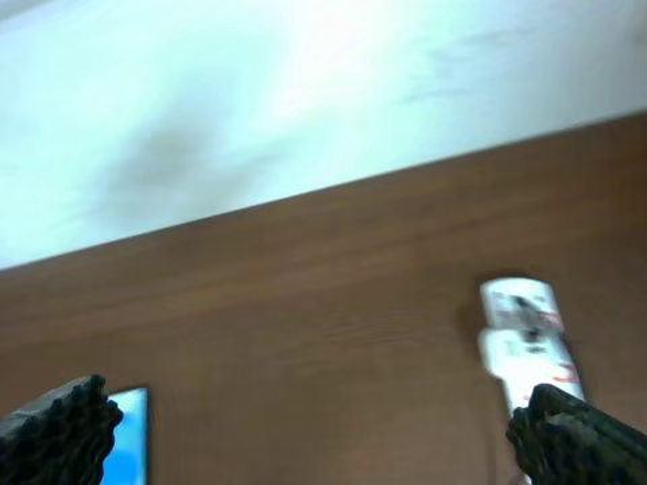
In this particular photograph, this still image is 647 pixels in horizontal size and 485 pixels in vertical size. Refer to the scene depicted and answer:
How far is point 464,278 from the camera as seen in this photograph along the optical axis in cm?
53.2

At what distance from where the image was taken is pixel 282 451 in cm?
51.0

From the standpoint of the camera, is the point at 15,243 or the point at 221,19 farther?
the point at 15,243

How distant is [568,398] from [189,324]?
588 mm

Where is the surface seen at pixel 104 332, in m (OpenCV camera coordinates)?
(-0.329, 0.135, 0.652)

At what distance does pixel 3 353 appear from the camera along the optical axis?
2.267 feet

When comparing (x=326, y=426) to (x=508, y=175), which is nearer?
(x=326, y=426)

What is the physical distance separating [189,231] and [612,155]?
0.59m

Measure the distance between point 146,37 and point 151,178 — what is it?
0.23 metres

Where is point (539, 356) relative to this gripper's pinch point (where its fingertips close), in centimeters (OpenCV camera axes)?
(21.8, 8.0, 34.4)

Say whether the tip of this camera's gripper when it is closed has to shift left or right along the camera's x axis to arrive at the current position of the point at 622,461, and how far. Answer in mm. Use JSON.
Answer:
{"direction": "right", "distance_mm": 46}

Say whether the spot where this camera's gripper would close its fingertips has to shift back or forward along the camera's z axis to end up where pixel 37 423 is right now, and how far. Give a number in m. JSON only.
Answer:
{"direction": "back", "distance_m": 0.024}

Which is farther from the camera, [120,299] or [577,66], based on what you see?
[120,299]

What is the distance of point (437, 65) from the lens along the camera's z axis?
45.6 centimetres

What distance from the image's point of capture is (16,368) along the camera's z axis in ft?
2.20

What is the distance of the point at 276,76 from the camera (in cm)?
44.9

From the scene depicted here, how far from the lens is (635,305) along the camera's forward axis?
0.47m

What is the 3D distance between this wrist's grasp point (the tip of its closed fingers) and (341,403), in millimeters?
446

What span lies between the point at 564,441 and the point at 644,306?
487 mm

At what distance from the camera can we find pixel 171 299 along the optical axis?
0.64 meters

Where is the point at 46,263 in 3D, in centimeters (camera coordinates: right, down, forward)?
(-47.6, 3.6, 74.3)

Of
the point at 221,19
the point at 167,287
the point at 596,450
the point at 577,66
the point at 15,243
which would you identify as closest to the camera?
the point at 596,450

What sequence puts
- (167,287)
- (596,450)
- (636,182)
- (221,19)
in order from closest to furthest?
1. (596,450)
2. (221,19)
3. (636,182)
4. (167,287)

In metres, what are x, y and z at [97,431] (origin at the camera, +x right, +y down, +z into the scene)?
(-0.047, 0.039, 0.090)

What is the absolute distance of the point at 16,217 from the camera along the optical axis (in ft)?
2.08

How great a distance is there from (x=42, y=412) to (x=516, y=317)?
18.66 inches

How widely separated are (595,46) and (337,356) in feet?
1.45
